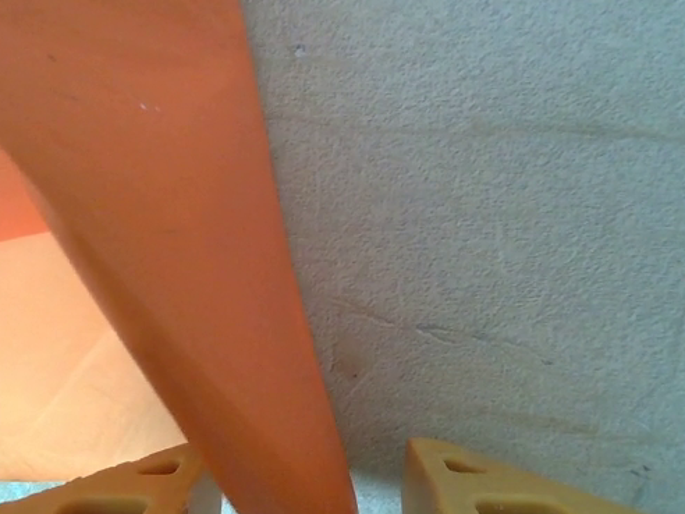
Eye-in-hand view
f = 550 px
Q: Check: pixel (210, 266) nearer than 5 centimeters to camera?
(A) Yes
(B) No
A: (B)
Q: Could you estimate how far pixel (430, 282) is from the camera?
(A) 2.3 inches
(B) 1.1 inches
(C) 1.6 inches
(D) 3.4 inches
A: (D)
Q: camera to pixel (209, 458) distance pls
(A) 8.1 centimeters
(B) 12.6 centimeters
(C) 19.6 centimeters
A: (A)
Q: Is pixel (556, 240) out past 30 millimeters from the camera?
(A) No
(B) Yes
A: (B)
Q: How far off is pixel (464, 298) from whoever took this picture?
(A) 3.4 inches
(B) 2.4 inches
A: (A)
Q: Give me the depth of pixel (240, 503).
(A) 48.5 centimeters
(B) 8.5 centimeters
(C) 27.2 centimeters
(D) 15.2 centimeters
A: (B)
